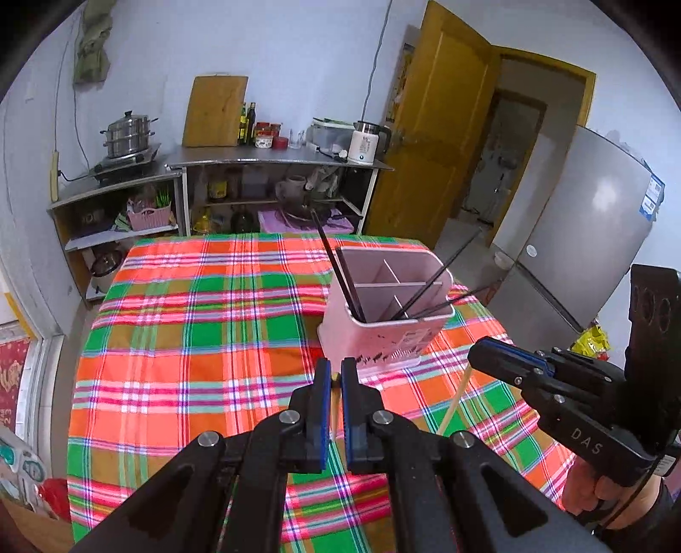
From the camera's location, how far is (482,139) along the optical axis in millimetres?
2534

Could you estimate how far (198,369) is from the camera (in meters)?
0.289

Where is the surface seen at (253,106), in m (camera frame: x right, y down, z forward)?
(-0.480, -1.092, 1.148)

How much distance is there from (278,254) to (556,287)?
1134 mm

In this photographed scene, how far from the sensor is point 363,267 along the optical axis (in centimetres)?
33.2

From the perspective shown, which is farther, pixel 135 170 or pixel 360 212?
pixel 360 212

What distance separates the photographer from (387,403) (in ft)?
1.039

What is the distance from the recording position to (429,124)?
132.8cm

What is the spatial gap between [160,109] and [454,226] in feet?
10.637

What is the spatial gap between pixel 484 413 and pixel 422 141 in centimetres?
163.5

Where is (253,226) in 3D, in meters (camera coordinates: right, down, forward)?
(-0.540, -0.458, 1.586)

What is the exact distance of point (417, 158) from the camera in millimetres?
1490

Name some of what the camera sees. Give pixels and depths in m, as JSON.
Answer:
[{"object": "table", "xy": [179, 340], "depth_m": 0.309}]

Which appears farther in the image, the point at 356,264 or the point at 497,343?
the point at 356,264

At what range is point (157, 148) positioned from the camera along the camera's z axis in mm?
916

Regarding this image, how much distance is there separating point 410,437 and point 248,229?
5.564 feet

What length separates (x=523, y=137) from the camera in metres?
2.253

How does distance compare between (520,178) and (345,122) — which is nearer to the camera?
(345,122)
